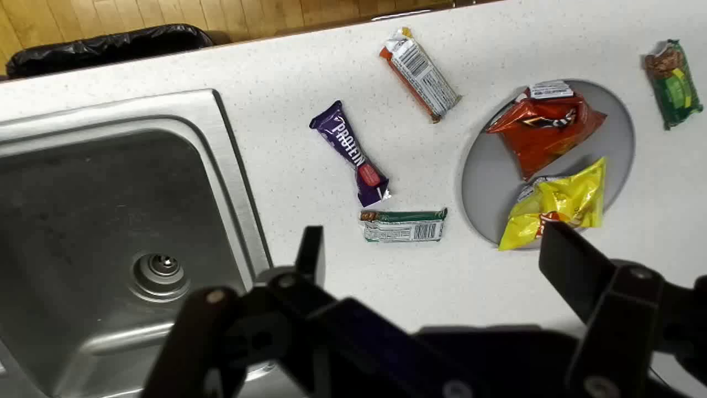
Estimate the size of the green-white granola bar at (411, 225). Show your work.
Actual size ~ 11.6 cm
Opposite edges: (363, 227), (444, 224)
Size in the image = sqrt((444 - 363)**2 + (227 - 224)**2) = 81 px
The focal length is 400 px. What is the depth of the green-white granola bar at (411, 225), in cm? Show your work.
Depth = focal length * actual size / size in the image = 400 * 11.6 / 81 = 57.3 cm
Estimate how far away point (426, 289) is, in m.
0.660
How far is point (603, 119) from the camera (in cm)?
53.6
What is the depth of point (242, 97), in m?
0.492
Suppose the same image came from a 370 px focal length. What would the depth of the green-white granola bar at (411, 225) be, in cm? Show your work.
Depth = focal length * actual size / size in the image = 370 * 11.6 / 81 = 53.0 cm
